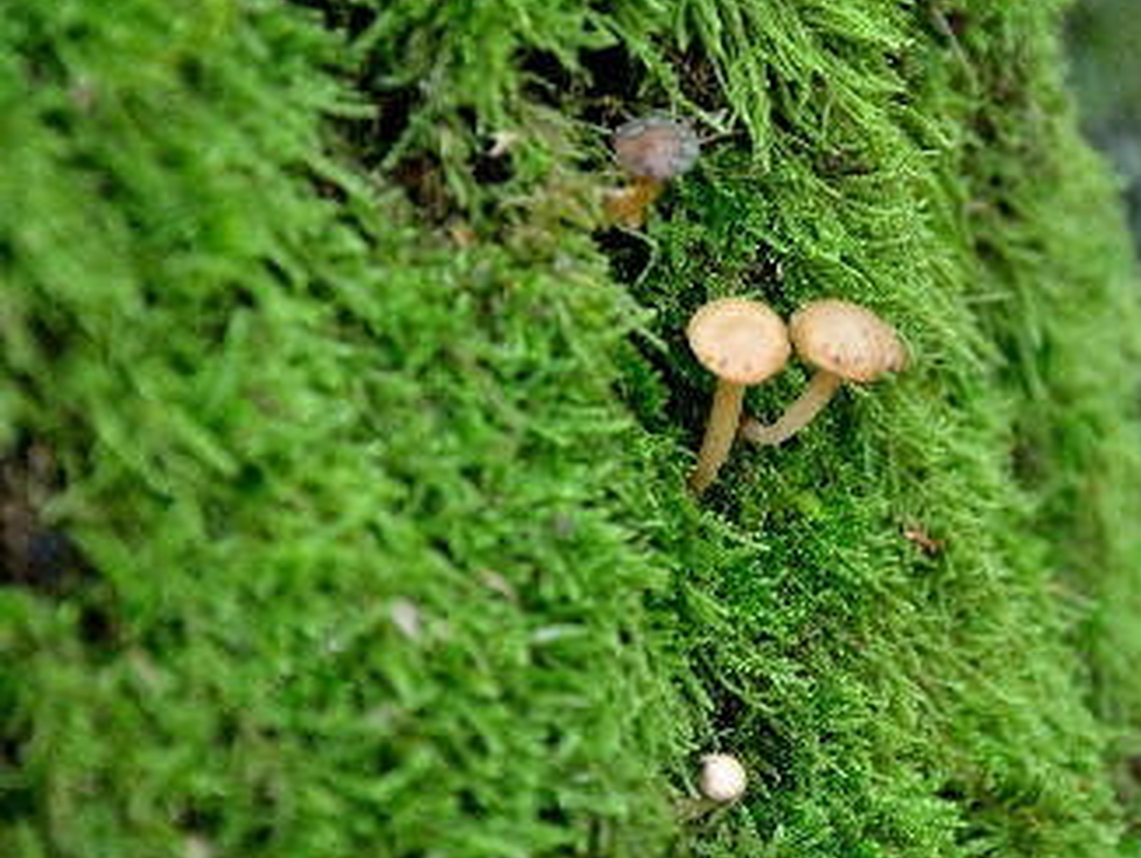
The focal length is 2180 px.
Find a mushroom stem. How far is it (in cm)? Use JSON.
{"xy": [719, 436], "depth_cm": 26.1}
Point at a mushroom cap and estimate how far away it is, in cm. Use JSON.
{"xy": [845, 341], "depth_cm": 25.9}
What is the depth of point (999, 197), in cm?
32.1
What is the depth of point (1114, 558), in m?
0.335
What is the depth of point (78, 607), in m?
0.223
